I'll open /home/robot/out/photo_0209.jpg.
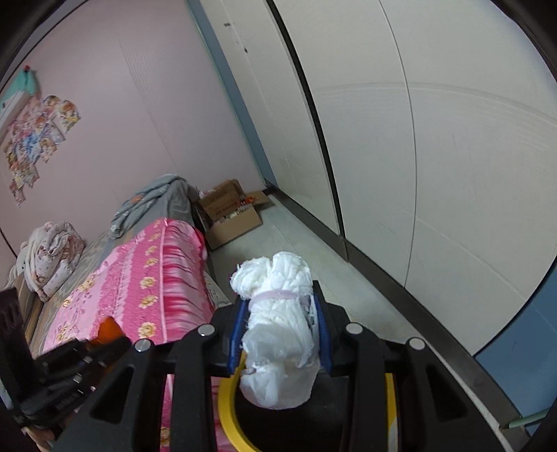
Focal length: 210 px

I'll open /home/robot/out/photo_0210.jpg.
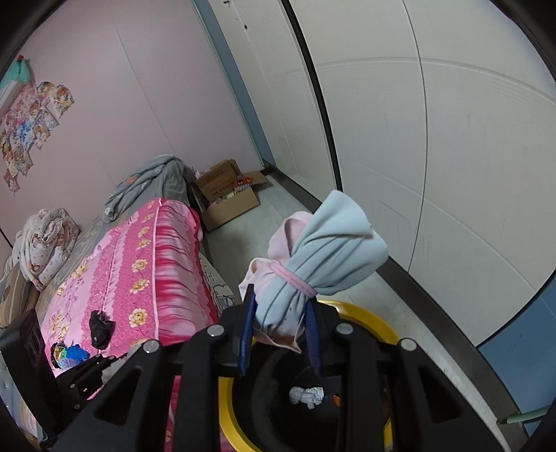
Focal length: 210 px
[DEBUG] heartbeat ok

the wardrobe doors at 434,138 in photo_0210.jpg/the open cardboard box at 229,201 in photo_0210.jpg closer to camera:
wardrobe doors
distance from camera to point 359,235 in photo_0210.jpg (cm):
9.4
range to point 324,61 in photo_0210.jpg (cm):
42.9
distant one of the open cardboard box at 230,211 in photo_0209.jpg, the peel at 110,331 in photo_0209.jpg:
open cardboard box
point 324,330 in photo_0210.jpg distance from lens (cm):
7.8
